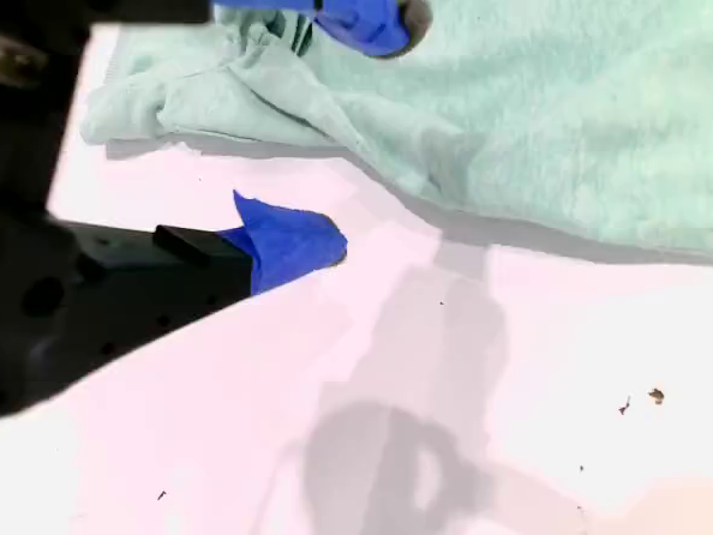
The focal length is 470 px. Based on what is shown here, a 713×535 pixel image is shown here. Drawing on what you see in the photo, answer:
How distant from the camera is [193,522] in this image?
18.3cm

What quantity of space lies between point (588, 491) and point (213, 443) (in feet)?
0.45

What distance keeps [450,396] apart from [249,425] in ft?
0.27

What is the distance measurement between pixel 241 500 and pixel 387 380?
0.07 m

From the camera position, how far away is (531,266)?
13.4cm

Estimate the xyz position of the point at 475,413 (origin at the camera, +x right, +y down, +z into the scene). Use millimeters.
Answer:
(34, 42, 134)

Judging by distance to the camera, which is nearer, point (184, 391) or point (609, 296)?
point (609, 296)

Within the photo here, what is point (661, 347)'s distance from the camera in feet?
0.37

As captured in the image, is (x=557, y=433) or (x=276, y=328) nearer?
(x=557, y=433)

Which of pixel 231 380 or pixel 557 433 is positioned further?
pixel 231 380

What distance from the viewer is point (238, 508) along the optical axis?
173 mm

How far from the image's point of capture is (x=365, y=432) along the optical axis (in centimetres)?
15.2

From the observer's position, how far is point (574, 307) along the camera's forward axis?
0.12 metres

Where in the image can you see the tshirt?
(549, 98)

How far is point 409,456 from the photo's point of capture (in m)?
0.14

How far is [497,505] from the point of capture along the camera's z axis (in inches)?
4.89

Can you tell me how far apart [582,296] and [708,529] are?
57 millimetres

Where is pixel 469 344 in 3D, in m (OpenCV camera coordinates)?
(0.034, 0.023, 0.140)
